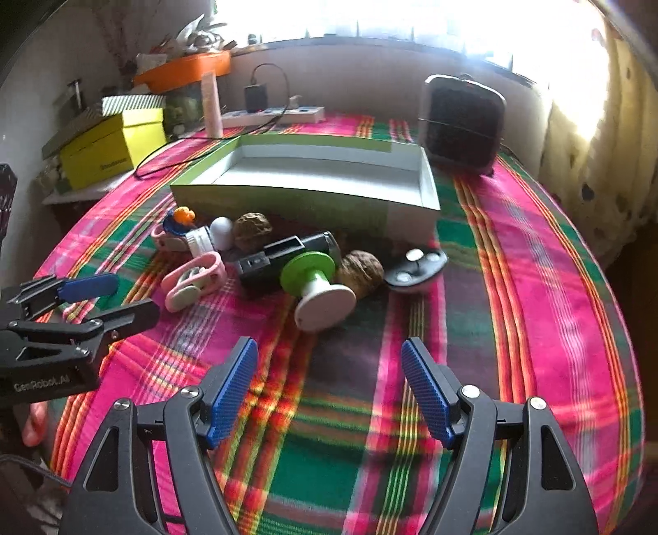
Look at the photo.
I want to know how far the point at x=494, y=140 is from the camera. (in cm) Answer: About 24.3 cm
The point at x=196, y=473 and the point at x=407, y=180: how much farther off is the second one? (in cm) Answer: About 22.6 cm
What distance is the point at x=405, y=67 from the camera at? (in cm) Answer: About 45.2 cm
Now determine: the point at x=347, y=218 or the point at x=214, y=401, which is farther from the camera? Answer: The point at x=347, y=218
